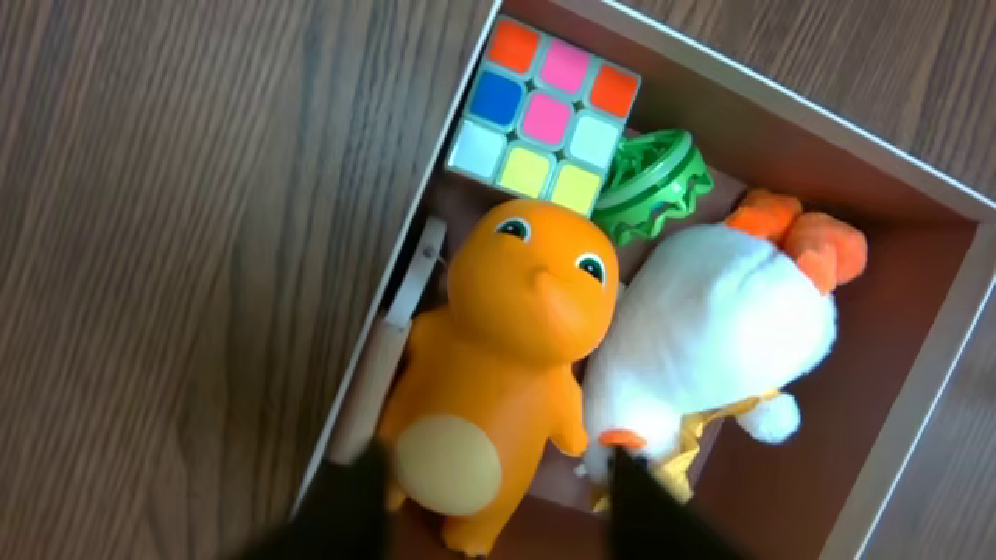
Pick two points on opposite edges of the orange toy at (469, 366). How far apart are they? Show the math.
Physical span ~ 7.0 cm
Opposite edges: (408, 346), (581, 402)
Apparent span = sqrt((581 - 408)**2 + (402 - 346)**2) = 182 px
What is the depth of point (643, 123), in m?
0.222
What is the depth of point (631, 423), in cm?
21.0
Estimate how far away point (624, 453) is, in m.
0.199
